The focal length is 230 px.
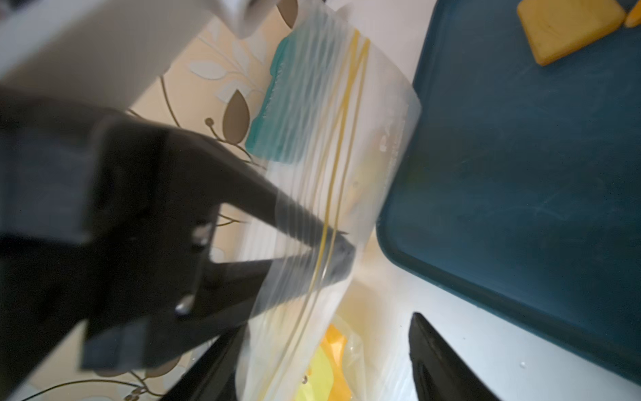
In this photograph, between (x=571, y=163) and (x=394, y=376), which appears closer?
(x=571, y=163)

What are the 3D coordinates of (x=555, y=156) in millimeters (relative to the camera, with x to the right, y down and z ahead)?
(136, -24, 128)

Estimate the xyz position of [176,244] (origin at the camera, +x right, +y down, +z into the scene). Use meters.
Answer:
(-0.041, 0.012, 0.066)

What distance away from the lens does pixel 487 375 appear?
0.439 feet

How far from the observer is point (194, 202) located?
6.7cm

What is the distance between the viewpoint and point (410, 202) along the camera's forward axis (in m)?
0.20

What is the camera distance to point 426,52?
22.1 centimetres

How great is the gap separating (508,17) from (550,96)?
0.246 ft

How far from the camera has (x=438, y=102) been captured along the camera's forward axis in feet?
0.65

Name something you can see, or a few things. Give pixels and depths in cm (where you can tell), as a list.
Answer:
- blue tray [523, 175]: 13.8 cm
- clear resealable bag [330, 139]

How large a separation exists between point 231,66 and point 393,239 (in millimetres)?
505

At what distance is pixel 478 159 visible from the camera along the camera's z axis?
160 mm

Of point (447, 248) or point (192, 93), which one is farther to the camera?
point (192, 93)

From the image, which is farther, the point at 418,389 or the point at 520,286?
the point at 520,286

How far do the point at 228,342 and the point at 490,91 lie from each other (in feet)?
0.71

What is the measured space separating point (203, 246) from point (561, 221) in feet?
0.57

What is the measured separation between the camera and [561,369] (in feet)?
0.37

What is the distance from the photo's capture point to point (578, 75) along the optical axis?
5.03 inches
